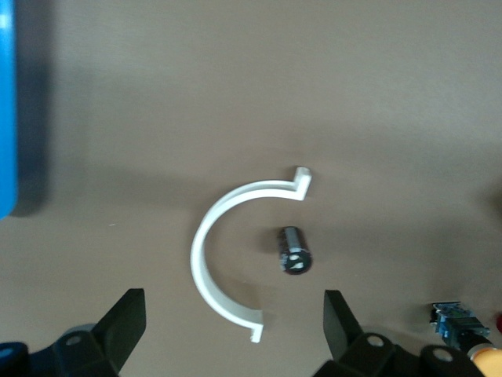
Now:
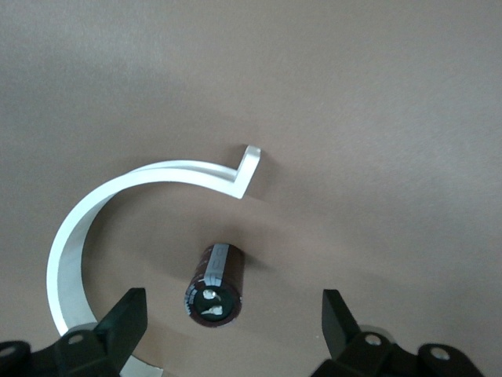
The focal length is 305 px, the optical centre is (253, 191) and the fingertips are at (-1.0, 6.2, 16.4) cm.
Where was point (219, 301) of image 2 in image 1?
[300, 260]
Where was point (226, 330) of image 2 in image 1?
[305, 276]
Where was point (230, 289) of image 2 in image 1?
[305, 252]
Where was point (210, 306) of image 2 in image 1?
[295, 263]
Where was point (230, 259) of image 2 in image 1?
[299, 235]
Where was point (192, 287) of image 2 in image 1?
[284, 254]
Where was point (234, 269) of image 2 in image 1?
[303, 240]
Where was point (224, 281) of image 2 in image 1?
[302, 248]
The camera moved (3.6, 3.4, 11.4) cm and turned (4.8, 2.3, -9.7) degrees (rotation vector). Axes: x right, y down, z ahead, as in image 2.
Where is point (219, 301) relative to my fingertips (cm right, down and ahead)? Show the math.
In image 1: (300, 260)
Lens distortion: small
With the camera's turn undone = (300, 260) rotated by (-4.8, -2.3, 9.7) degrees = (274, 293)
Disparity in x = 274 - 219 = 55 px
Pixels from centre = 274 - 253 = 21 px
Depth = (focal length × move right - pixels from centre × move ahead) / disparity = (305 × 3.6 - 21 × 11.4) / 55 = (1098 - 239.4) / 55 = 858.6 / 55 = 15.6 cm
Right of the camera = (x - centre x) × depth / focal length = (219 - 253) × 15.6 / 305 = -1.7 cm
Down from the camera = (y - centre y) × depth / focal length = (301 - 191) × 15.6 / 305 = 5.6 cm
Offset = (right, down, depth) - fingertips = (-1.7, 5.6, 15.6) - (-1.0, 6.2, 16.4) = (-0.7, -0.6, -0.8) cm
Is that point where the fingertips would close? yes
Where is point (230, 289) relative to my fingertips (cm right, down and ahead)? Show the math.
In image 1: (305, 252)
Lens distortion: small
With the camera's turn undone = (305, 252) rotated by (-4.8, -2.3, 9.7) degrees = (280, 286)
Disparity in x = 280 - 230 = 50 px
Pixels from centre = 280 - 253 = 27 px
Depth = (focal length × move right - pixels from centre × move ahead) / disparity = (305 × 3.6 - 27 × 11.4) / 50 = (1098 - 307.8) / 50 = 790.2 / 50 = 15.8 cm
Right of the camera = (x - centre x) × depth / focal length = (230 - 253) × 15.8 / 305 = -1.2 cm
Down from the camera = (y - centre y) × depth / focal length = (289 - 191) × 15.8 / 305 = 5.1 cm
Offset = (right, down, depth) - fingertips = (-1.2, 5.1, 15.8) - (-1.0, 6.2, 16.4) = (-0.2, -1.1, -0.6) cm
Is that point where the fingertips would close? maybe
